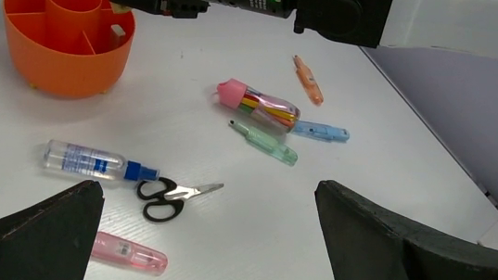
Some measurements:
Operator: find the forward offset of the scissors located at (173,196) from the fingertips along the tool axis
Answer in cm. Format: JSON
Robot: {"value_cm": 15.7}
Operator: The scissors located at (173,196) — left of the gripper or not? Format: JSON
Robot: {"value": true}
